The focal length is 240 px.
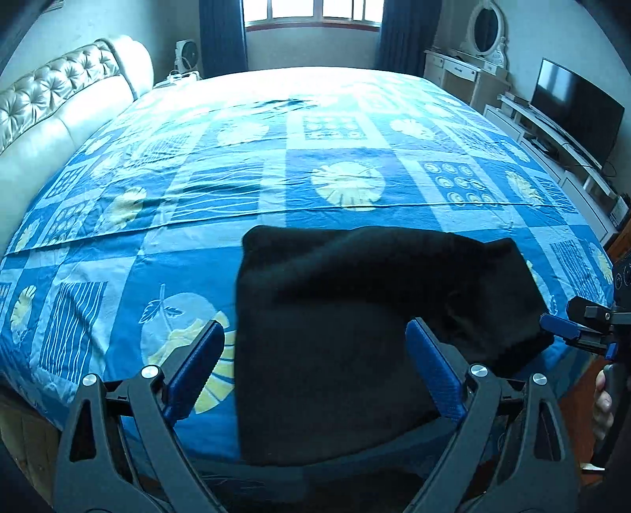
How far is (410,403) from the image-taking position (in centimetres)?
16.6

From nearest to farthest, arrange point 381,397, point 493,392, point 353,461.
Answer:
point 493,392
point 353,461
point 381,397

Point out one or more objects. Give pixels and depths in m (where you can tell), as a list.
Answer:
- bed (197, 190): 0.372 m
- TV (576, 107)
- tufted cream headboard (59, 103)

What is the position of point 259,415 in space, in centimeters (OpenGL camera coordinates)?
(-4.5, -13.0, -16.2)

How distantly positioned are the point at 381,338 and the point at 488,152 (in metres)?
0.657

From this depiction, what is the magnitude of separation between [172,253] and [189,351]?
0.250 metres

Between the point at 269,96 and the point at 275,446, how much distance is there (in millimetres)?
920

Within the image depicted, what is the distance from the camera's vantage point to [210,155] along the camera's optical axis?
1.473 ft

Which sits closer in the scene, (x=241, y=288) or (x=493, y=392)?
(x=493, y=392)

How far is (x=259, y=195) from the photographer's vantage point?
0.354 m

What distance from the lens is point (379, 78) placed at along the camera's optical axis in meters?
1.018

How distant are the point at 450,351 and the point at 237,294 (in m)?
0.199

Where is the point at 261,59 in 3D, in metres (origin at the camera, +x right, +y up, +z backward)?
(-0.647, 2.347, -2.155)

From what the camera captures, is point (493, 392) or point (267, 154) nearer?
point (493, 392)

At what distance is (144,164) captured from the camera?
0.453 meters

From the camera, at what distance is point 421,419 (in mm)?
156

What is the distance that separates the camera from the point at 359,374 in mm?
184

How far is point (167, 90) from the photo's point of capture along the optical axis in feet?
3.384
